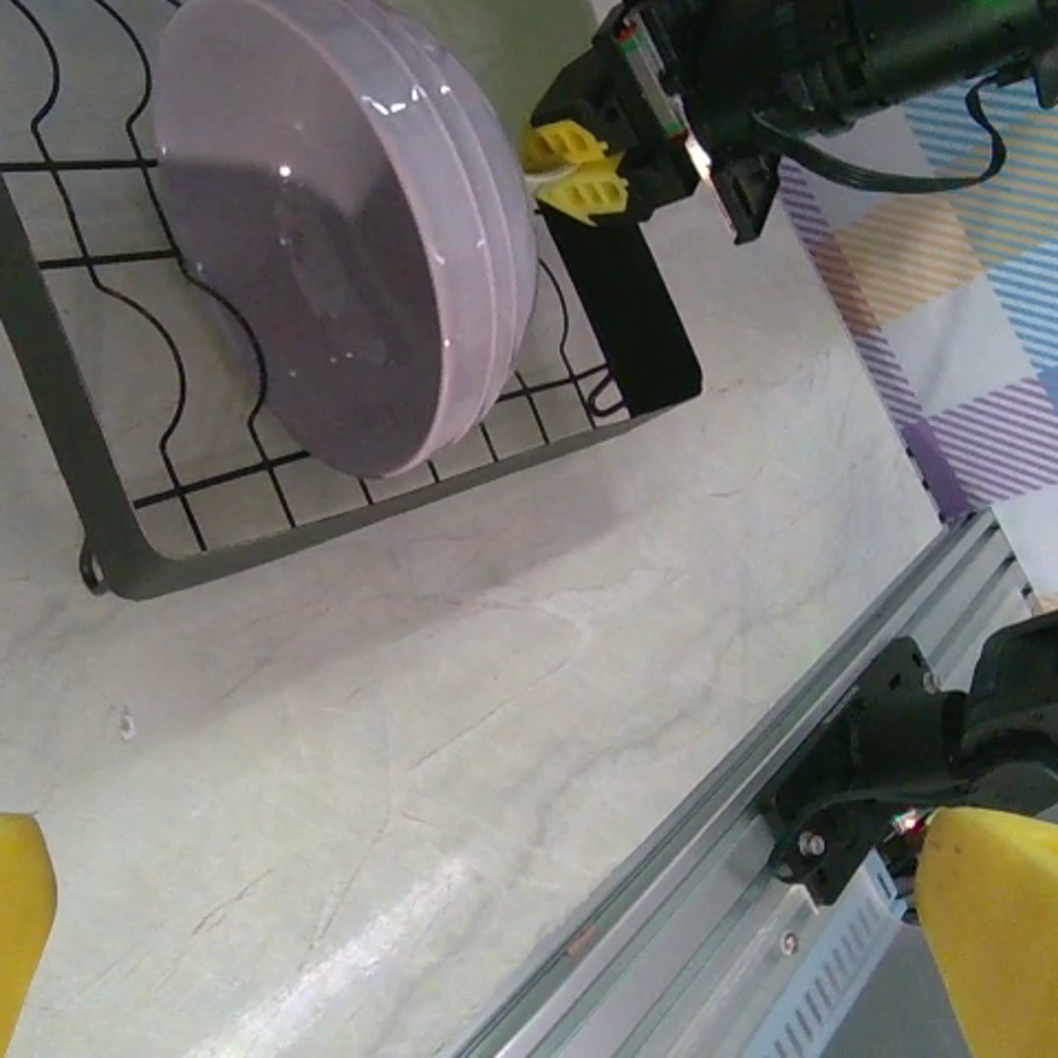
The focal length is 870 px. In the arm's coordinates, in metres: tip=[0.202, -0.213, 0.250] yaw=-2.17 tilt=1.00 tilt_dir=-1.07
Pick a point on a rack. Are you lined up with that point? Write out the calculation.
Rack: pixel (192, 490)
Where the gripper would land if lowered straight down: (57, 882)
Offset right in the image ≈ 0.024 m
Offset up in the image ≈ 0.139 m
Image right, in the arm's axes = (cos(yaw), sin(yaw)) = (cos(-2.17), sin(-2.17)) = (-0.564, -0.826)
Image up, in the arm's axes = (-sin(yaw), cos(yaw)) = (0.826, -0.564)
Move = offset right × image right + offset up × image up = 0.024 × (-0.564, -0.826) + 0.139 × (0.826, -0.564) = (0.101, -0.098) m
Target = tip + move = (0.202, -0.213) + (0.101, -0.098) = (0.303, -0.311) m
Distance to move = √(0.101² + (-0.098)²) = 0.141 m
Lined up (within 0.02 m)? 0.141 ≥ 0.02, so no
